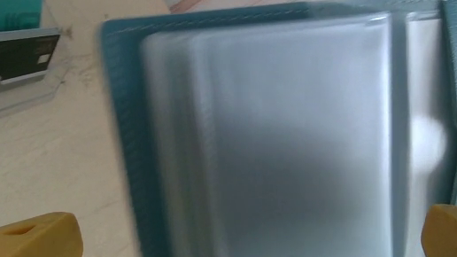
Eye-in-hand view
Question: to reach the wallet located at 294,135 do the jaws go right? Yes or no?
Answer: yes

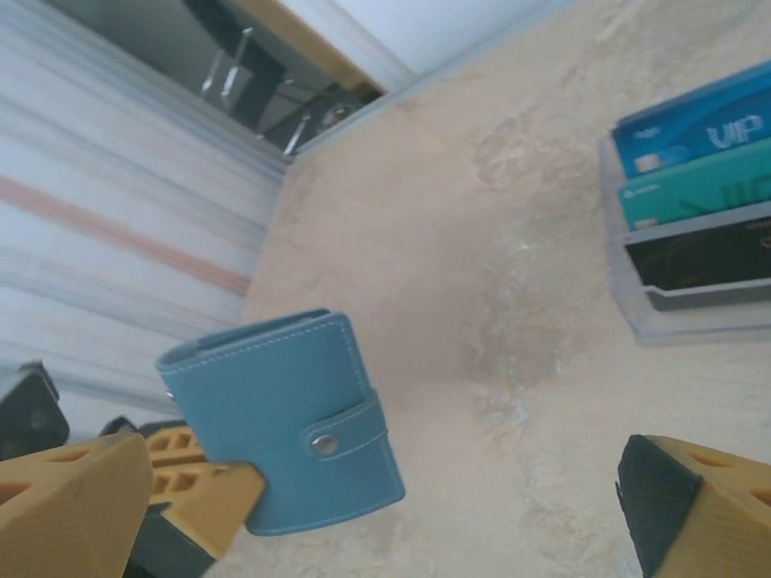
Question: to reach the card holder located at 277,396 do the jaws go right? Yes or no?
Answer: no

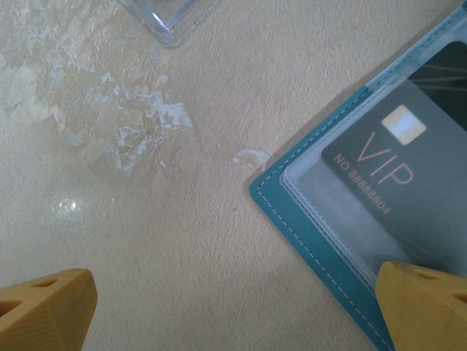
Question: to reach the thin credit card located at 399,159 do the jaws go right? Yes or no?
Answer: yes

